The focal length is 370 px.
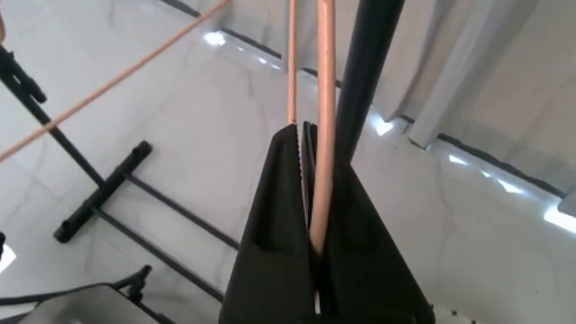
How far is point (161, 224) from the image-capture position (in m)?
1.149

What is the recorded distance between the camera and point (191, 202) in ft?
3.907

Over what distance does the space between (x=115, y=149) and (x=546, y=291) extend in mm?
1411

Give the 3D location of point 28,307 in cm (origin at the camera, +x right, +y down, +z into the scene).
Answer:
(-72.5, 40.6, 100.5)

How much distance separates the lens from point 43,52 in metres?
1.496

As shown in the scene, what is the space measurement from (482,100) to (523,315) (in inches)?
24.04

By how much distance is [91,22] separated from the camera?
159.1 cm

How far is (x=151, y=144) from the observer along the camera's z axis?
129.1 centimetres

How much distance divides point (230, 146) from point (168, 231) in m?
0.355

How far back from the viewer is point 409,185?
1.241m

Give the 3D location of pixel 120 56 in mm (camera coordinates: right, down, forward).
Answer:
(-703, -440, 1495)

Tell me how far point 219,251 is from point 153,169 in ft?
1.215

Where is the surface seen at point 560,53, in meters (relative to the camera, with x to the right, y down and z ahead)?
(0.657, -0.263, 0.910)

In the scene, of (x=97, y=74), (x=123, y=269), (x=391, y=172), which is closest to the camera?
(x=123, y=269)

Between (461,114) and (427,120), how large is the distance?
11.1 cm

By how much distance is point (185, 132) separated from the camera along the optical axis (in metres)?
1.320

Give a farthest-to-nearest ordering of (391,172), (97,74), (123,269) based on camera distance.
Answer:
(97,74) → (391,172) → (123,269)

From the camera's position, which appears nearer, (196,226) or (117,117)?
(196,226)

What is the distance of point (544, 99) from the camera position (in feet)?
3.384

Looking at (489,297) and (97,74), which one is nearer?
(489,297)

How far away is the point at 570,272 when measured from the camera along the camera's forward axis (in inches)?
44.05

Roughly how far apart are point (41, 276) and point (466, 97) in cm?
133.9

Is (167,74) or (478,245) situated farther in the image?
(167,74)
